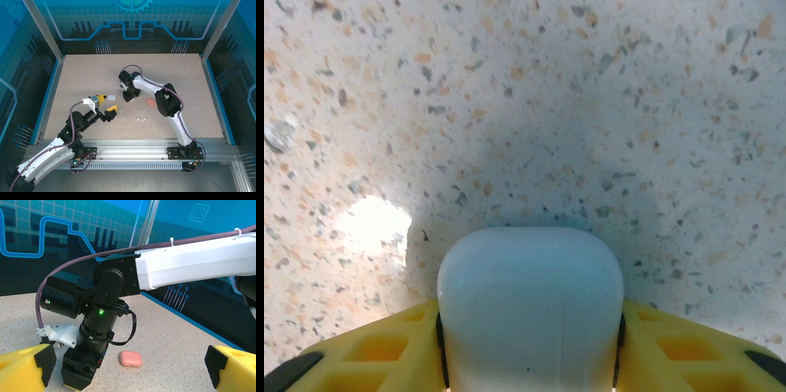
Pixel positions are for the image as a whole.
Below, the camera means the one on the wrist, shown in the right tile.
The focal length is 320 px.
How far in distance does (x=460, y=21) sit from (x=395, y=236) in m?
0.056

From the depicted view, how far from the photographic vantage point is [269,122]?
0.077 m

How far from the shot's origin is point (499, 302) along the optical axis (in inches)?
2.69

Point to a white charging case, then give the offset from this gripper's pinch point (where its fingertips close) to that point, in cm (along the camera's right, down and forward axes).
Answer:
(530,302), offset (-0.1, -1.3, -2.5)

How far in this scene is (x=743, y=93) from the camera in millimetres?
72

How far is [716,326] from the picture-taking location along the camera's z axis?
95 mm

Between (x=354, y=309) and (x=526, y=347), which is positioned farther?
(x=354, y=309)

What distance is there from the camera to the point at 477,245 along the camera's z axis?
2.82 inches

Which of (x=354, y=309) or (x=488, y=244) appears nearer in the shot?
(x=488, y=244)

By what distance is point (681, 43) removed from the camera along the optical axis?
69 millimetres

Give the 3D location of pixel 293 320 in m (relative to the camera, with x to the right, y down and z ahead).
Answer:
(-0.071, 0.037, 0.097)

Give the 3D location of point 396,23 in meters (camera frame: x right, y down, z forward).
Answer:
(-0.028, -0.038, 0.069)

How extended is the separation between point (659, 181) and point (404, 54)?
6.7 cm

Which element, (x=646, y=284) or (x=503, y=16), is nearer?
(x=503, y=16)

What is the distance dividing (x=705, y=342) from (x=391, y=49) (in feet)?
0.308

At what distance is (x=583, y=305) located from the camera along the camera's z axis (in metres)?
0.068

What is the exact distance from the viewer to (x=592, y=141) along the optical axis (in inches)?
3.02
